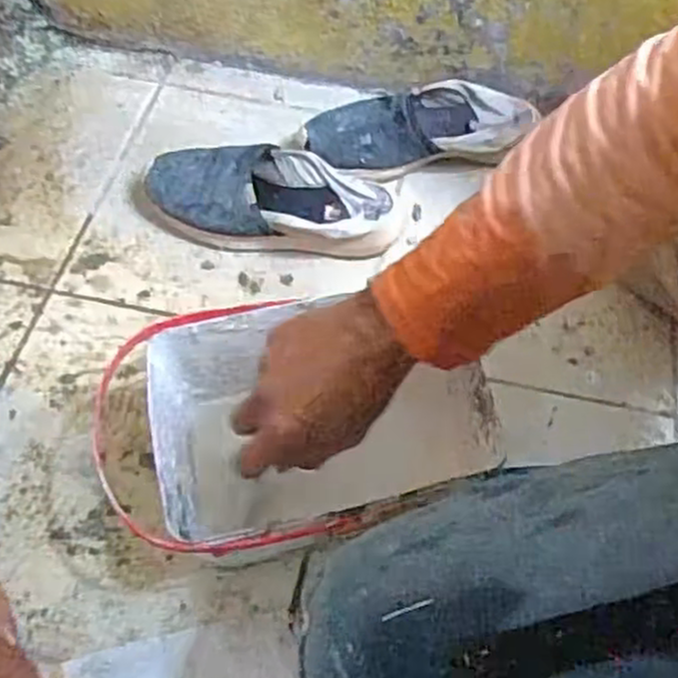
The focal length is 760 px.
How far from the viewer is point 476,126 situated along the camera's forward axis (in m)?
0.836

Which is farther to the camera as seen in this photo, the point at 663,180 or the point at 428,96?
the point at 428,96

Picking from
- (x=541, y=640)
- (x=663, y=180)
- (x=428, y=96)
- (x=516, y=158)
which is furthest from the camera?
(x=428, y=96)

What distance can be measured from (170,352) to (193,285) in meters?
0.179

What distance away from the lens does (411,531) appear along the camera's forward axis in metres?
0.398

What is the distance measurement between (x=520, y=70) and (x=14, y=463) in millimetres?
635

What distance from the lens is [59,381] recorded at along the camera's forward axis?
2.312ft

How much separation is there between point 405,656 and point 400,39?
659 millimetres

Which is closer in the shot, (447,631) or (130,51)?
(447,631)

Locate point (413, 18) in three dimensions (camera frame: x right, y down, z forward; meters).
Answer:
(0.080, -0.342, 0.786)

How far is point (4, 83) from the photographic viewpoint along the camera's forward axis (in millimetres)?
885

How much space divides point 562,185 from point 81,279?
0.518 m

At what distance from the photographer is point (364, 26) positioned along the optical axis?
80.9 cm

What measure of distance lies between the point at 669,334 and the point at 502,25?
0.361 m

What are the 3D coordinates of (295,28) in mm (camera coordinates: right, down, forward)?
(-48, -344, 826)

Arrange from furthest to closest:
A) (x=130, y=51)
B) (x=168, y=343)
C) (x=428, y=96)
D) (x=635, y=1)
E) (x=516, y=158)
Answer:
(x=130, y=51)
(x=428, y=96)
(x=635, y=1)
(x=168, y=343)
(x=516, y=158)

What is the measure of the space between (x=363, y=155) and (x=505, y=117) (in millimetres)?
179

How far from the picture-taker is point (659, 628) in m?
0.333

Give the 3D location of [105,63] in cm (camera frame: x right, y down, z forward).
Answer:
(-27.7, -32.9, 91.0)

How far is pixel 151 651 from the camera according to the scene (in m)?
0.590

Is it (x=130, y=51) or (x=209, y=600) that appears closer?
(x=209, y=600)

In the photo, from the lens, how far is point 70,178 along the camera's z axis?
0.820 metres

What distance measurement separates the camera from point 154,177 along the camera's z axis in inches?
29.63
